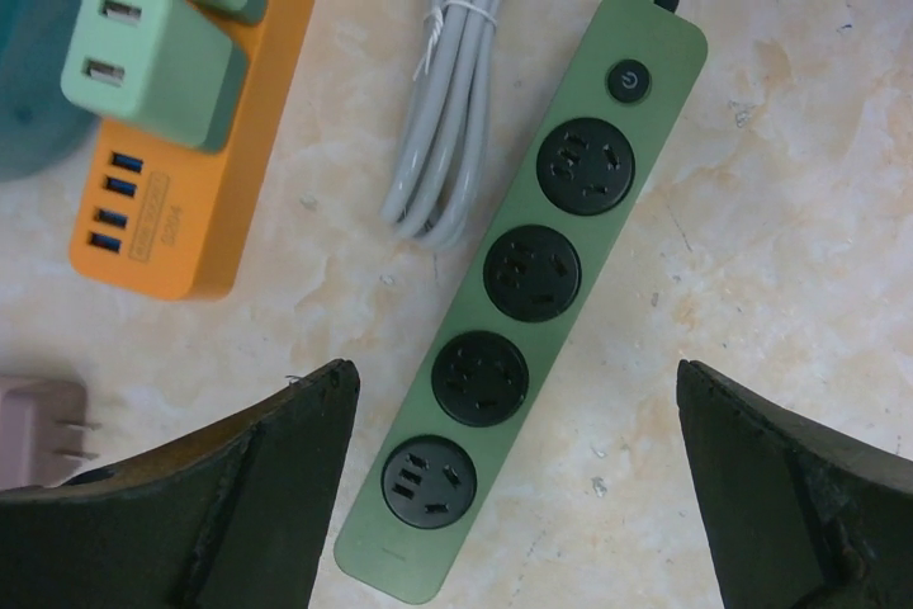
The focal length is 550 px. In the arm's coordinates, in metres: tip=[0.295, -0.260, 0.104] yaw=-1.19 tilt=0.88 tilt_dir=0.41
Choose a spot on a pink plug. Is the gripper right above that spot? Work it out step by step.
Pink plug: at (27, 411)
Spot straight below the gripper: (521, 358)
Error right in the picture ≈ -0.192 m
Error up in the picture ≈ -0.023 m
Picture right, in the arm's axes = (cos(yaw), sin(yaw)) = (cos(-1.19), sin(-1.19)) = (0.372, -0.928)
Picture up, in the arm's axes = (-sin(yaw), cos(yaw)) = (0.928, 0.372)
Move = error right · picture right + error up · picture up = -0.192 · (0.372, -0.928) + (-0.023) · (0.928, 0.372) = (-0.093, 0.170) m
New position = tip + move = (0.295, -0.260) + (-0.093, 0.170) = (0.202, -0.090) m
Length of the move = √((-0.093)² + 0.170²) = 0.194 m
Lined up (within 0.02 m)? 0.194 ≥ 0.02, so no
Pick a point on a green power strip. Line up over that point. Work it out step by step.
Green power strip: at (639, 57)
Spot straight below the gripper: (521, 358)
Error right in the picture ≈ 0.043 m
Error up in the picture ≈ 0.112 m
Picture right, in the arm's axes = (cos(yaw), sin(yaw)) = (cos(-1.19), sin(-1.19)) = (0.372, -0.928)
Picture up, in the arm's axes = (-sin(yaw), cos(yaw)) = (0.928, 0.372)
Move = error right · picture right + error up · picture up = 0.043 · (0.372, -0.928) + 0.112 · (0.928, 0.372) = (0.120, 0.002) m
New position = tip + move = (0.295, -0.260) + (0.120, 0.002) = (0.415, -0.258) m
Length of the move = √(0.120² + 0.002²) = 0.120 m
Lined up already (within 0.02 m)? 0.120 ≥ 0.02, so no
